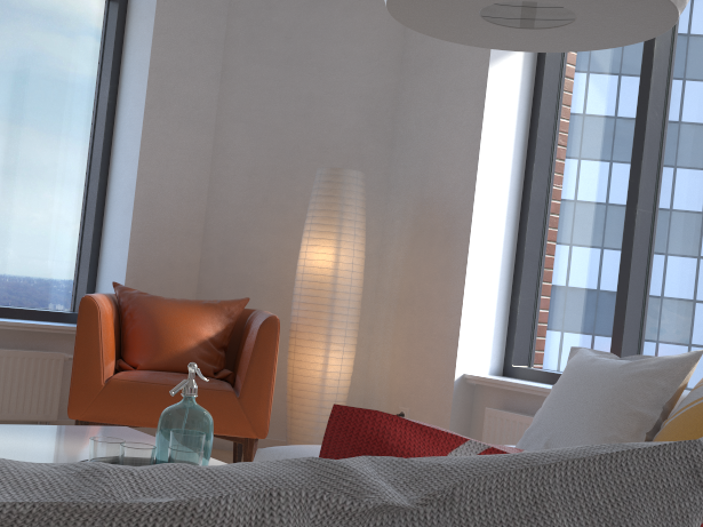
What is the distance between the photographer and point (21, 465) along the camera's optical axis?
0.37m

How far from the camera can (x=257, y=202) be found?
5603 millimetres

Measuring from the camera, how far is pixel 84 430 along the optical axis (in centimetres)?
279

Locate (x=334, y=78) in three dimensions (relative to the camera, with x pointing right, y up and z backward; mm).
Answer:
(-97, 1016, -5599)

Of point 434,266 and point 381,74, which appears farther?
point 381,74

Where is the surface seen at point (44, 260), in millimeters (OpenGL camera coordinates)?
(-1703, 20, -5505)

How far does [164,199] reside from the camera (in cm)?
545

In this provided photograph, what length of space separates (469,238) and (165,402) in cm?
173

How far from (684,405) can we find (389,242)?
2.78m

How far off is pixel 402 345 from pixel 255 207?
44.3 inches

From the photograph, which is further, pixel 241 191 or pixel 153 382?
pixel 241 191

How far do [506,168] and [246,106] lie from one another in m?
1.49

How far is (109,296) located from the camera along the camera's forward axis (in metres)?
4.74

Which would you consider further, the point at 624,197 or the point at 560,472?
the point at 624,197

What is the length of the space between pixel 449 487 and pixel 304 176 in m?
5.22

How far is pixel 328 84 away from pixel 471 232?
1.23 meters

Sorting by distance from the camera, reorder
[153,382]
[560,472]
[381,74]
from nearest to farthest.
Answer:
[560,472], [153,382], [381,74]

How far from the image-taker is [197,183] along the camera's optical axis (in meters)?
5.58

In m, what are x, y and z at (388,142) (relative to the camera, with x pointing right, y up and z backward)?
(0.20, 0.66, -5.56)

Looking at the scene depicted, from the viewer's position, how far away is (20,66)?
5.38 m

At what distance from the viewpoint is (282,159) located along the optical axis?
560cm

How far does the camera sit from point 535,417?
10.4 feet

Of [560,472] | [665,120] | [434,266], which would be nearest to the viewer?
[560,472]
